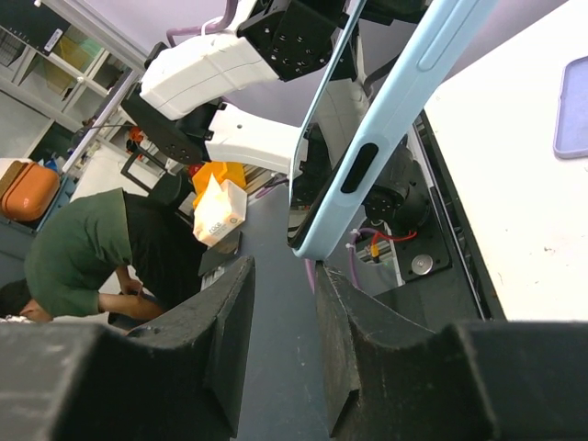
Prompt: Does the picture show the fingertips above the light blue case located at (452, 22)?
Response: No.

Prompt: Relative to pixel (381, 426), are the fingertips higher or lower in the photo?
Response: The fingertips are higher in the photo.

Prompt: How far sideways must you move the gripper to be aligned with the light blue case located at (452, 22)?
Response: Looks like 3.7 centimetres to the right.

